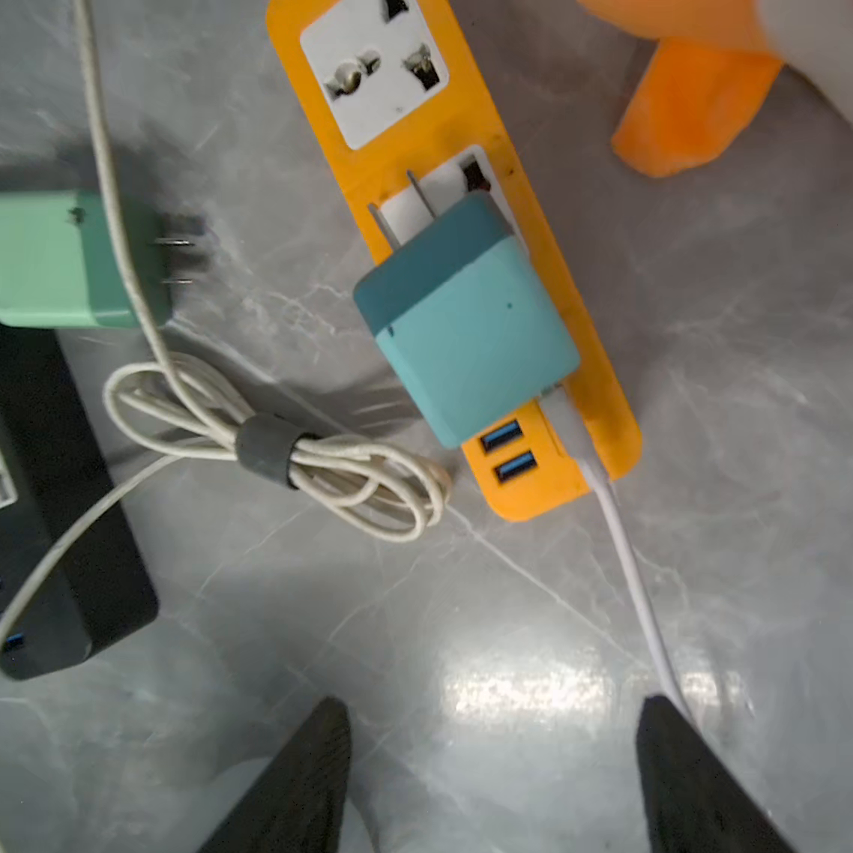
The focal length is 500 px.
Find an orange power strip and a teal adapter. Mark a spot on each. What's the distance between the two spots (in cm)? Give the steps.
Orange power strip: pixel (537, 497), depth ≈ 14.9 cm
Teal adapter: pixel (469, 326), depth ≈ 11.9 cm
Difference in the image plane ≈ 4.5 cm
Depth difference = 14.9 - 11.9 = 3.0 cm
Total distance = √(difference in the image plane² + depth difference²) = √(4.5² + 3.0²) = 5.4 cm
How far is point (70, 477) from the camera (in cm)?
19.9
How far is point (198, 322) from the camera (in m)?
0.196
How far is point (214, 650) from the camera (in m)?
0.216
